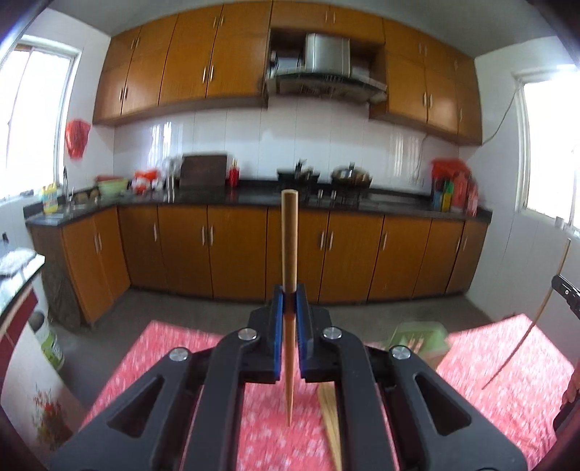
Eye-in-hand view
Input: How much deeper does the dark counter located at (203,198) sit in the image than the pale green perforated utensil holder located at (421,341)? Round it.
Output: 1.1 metres
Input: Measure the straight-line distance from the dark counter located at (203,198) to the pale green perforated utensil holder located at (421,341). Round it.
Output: 1.4 metres
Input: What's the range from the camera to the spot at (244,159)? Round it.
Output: 1.7 metres
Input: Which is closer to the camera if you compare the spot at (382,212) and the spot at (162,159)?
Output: the spot at (382,212)
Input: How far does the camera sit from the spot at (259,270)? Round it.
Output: 1.4 metres
